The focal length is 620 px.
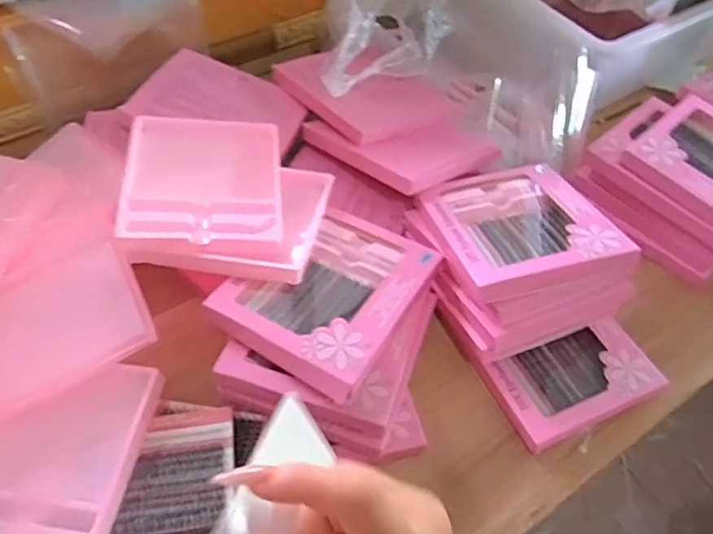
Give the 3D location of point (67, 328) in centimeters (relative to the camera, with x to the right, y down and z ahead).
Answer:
(-23.4, 5.0, 50.0)

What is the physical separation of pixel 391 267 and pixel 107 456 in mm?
266

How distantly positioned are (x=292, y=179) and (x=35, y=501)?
33.3 centimetres

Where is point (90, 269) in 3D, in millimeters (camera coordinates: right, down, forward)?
(-226, 2, 524)

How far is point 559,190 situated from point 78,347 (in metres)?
0.440

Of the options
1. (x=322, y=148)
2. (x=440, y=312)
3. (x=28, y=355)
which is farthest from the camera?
(x=322, y=148)

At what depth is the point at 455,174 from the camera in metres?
0.677

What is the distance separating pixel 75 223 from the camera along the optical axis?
54.6cm

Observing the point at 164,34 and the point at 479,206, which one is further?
the point at 164,34

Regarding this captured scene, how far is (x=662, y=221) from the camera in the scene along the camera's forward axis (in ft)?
2.031

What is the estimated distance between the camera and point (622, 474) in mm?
1278

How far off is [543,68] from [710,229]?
0.233 m

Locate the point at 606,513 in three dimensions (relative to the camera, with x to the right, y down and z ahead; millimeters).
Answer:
(494, 486, 1217)

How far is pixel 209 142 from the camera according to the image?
1.942ft

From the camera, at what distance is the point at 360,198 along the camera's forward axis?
0.641 m

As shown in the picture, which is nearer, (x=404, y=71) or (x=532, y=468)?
(x=532, y=468)

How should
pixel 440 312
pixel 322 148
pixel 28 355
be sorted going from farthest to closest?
pixel 322 148
pixel 440 312
pixel 28 355

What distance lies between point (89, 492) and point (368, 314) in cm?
23.7

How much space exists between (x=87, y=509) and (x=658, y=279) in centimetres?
56.3

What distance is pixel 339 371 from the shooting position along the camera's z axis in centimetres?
45.5

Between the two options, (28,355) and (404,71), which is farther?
(404,71)

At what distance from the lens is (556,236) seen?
0.521 meters

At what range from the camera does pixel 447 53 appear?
2.657 feet
